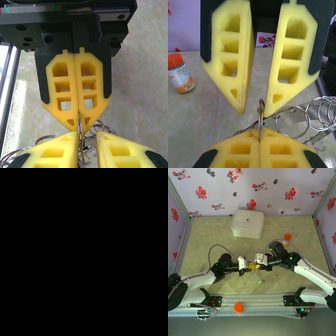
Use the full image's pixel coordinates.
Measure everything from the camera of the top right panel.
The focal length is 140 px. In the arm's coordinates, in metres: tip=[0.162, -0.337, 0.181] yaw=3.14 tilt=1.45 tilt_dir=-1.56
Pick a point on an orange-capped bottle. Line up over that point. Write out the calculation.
Orange-capped bottle: at (178, 72)
Where the gripper would land: (259, 126)
Error right in the picture ~ -0.232 m
Error up in the picture ~ 0.253 m
Picture right, in the arm's axes = (cos(yaw), sin(yaw)) = (cos(3.14), sin(3.14)) = (-1.000, 0.002)
Picture up, in the arm's axes = (-sin(yaw), cos(yaw)) = (-0.002, -1.000)
Move = error right * picture right + error up * picture up = -0.232 * (-1.000, 0.002) + 0.253 * (-0.002, -1.000) = (0.231, -0.253) m
New position = tip + move = (0.162, -0.337) + (0.231, -0.253) = (0.393, -0.590) m
Distance to move = sqrt(0.231**2 + (-0.253)**2) = 0.343 m
Lined up to begin with (within 0.02 m)? 0.343 >= 0.02, so no
